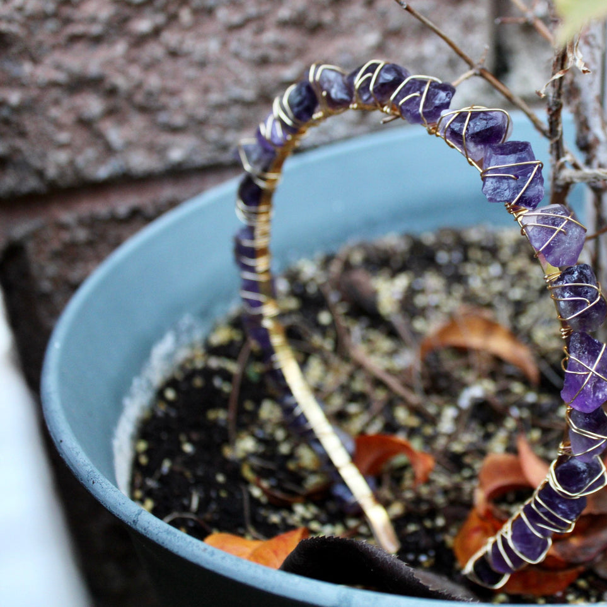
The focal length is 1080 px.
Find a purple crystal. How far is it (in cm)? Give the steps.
Pixel: (589, 373)
Endpoints: (587, 412), (592, 337)
Size in the image = √((592 − 587)² + (412 − 337)²) = 75 px
Physical size ≈ 2.0 cm
Depth = focal length × physical size / size in the image = 1080 × 2.0 / 75 = 28.8 cm
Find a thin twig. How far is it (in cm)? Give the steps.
Pixel: (556, 125)
Endpoints: (556, 203), (558, 48)
Size in the image = √((558 − 556)² + (203 − 48)²) = 155 px
Physical size ≈ 4.3 cm
Depth = focal length × physical size / size in the image = 1080 × 4.3 / 155 = 30.0 cm
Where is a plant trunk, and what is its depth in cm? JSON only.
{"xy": [605, 153], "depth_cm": 34.2}
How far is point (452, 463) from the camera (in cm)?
39.6
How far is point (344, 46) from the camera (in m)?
0.504
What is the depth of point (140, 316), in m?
0.402
